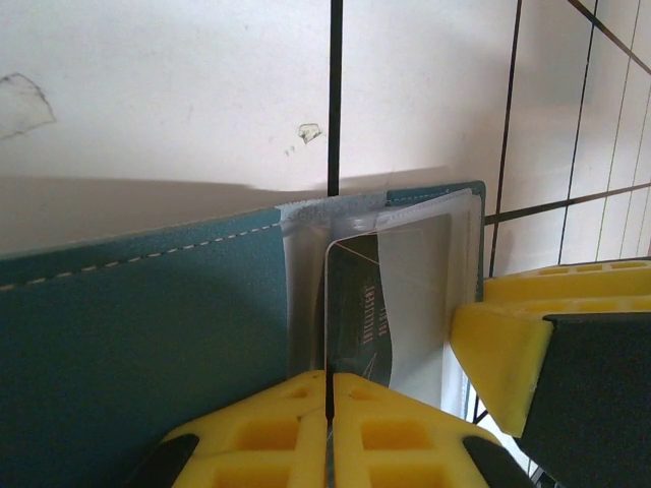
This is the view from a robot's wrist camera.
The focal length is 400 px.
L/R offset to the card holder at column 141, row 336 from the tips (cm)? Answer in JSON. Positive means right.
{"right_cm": -3.1}
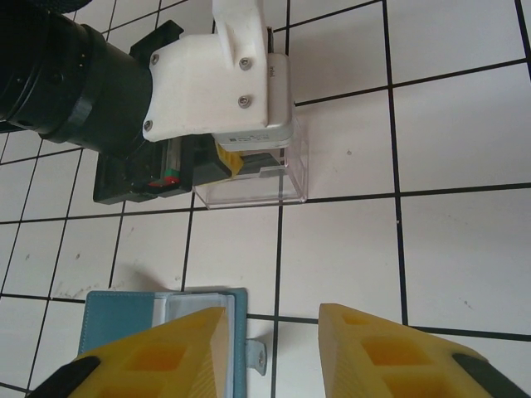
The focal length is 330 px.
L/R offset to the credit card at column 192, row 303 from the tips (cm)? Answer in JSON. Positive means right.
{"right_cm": -6.7}
